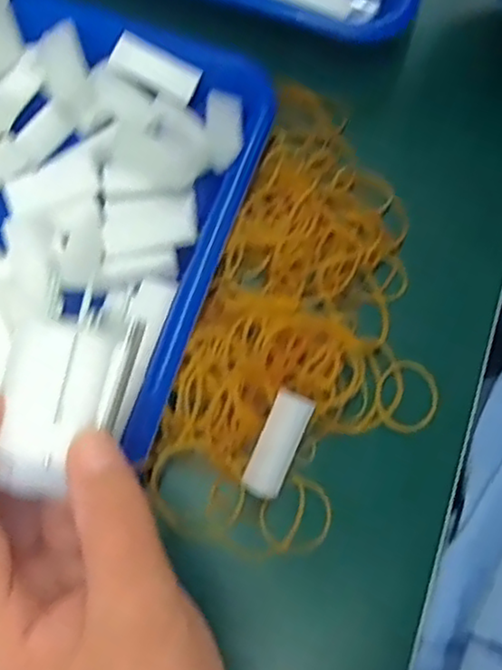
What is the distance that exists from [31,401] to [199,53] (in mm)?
217

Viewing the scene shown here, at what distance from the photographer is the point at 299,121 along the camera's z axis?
363 millimetres

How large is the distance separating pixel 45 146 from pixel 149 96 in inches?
2.39

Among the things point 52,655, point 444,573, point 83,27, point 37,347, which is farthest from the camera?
point 83,27

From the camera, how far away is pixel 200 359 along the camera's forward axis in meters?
0.305

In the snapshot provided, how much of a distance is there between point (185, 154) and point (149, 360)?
106 millimetres

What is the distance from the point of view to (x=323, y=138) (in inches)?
14.39

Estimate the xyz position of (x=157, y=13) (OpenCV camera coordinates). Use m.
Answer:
(-0.053, -0.183, 0.379)

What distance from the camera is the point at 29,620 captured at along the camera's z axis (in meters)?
0.197

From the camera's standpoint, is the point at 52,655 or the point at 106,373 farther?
the point at 106,373

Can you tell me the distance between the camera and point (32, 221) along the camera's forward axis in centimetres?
31.4

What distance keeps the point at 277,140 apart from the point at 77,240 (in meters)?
0.114

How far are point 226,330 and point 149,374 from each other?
1.61 inches

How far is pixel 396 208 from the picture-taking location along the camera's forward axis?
14.12 inches

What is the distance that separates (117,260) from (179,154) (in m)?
0.063

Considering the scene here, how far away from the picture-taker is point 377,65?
38.1cm

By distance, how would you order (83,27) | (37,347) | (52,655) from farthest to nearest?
(83,27)
(37,347)
(52,655)

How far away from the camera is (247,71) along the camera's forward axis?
1.129 ft

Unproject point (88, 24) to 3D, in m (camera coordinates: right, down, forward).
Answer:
(-0.086, -0.163, 0.349)

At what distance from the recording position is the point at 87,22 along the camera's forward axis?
0.349m

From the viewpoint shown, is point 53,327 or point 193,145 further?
point 193,145

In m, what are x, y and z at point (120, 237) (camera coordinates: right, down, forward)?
(-0.064, -0.048, 0.325)

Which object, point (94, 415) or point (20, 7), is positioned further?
point (20, 7)
